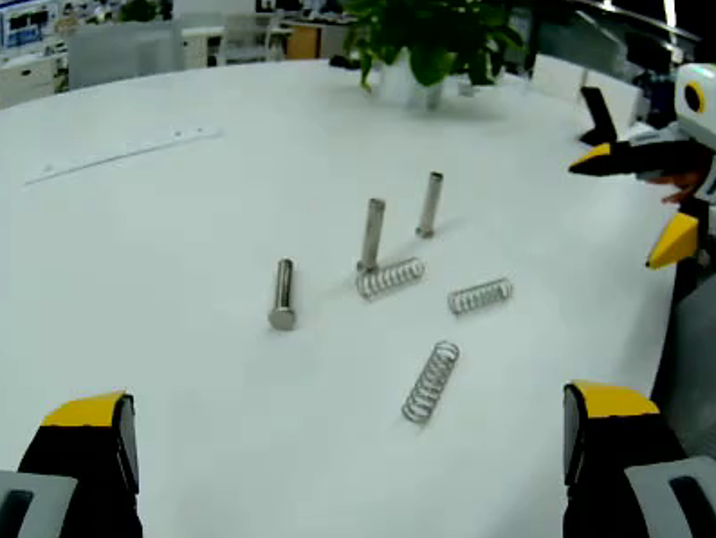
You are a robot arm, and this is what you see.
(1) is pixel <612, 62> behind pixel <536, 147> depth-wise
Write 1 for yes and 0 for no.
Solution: 1
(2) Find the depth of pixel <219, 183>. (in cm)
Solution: 38 cm
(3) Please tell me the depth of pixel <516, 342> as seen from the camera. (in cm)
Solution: 25 cm
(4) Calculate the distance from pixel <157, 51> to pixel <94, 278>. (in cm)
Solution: 127 cm
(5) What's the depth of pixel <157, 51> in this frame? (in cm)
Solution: 109 cm
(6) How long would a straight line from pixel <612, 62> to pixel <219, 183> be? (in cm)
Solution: 607 cm
